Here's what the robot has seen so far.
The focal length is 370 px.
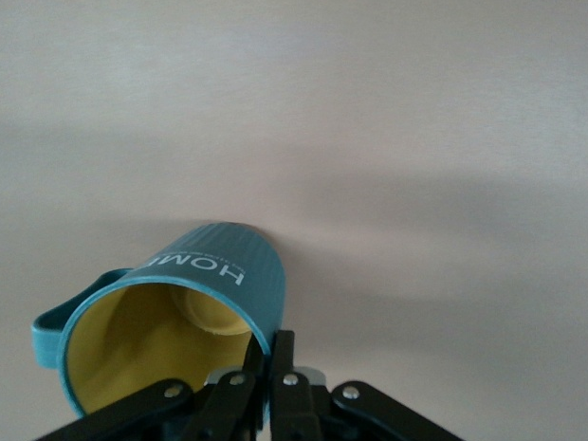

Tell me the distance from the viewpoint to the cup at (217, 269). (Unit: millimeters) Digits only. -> 148
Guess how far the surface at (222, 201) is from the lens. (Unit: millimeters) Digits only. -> 223
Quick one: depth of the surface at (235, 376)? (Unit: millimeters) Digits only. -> 119
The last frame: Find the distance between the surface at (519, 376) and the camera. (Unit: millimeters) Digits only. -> 237
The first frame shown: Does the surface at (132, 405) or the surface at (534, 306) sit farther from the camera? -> surface at (534, 306)
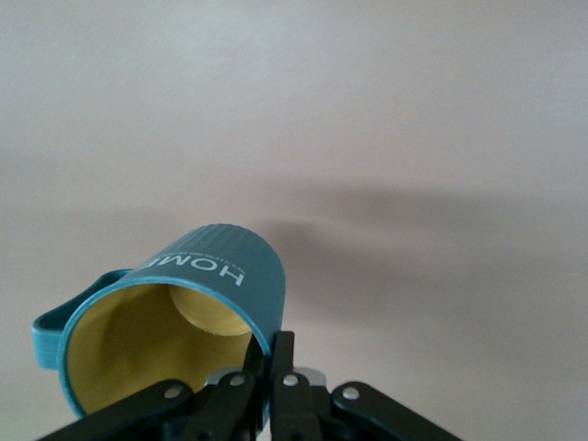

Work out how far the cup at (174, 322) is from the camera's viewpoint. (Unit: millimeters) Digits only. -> 221
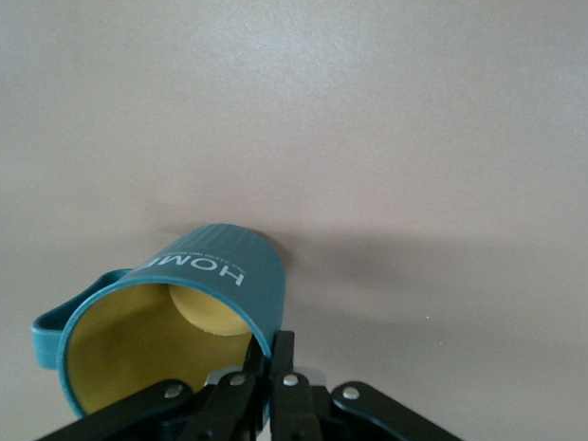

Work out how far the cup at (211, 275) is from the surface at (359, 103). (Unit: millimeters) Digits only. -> 139
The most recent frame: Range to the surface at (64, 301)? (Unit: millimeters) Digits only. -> 263
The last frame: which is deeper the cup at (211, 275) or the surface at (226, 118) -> surface at (226, 118)
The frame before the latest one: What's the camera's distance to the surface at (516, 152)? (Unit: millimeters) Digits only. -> 302
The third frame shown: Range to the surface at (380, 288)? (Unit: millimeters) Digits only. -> 242
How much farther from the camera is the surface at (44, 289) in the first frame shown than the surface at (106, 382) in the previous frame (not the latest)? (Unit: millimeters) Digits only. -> 84
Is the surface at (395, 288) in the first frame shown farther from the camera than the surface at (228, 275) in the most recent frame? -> yes
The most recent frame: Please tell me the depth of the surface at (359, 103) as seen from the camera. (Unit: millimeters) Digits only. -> 220
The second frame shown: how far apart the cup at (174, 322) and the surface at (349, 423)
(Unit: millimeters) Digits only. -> 147
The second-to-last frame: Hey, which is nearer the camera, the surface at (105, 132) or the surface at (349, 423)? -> surface at (349, 423)
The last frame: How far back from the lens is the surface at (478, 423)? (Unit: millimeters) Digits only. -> 256
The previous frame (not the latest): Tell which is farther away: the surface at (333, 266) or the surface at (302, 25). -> surface at (333, 266)
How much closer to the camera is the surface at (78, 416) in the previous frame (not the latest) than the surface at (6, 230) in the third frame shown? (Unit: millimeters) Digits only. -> 111
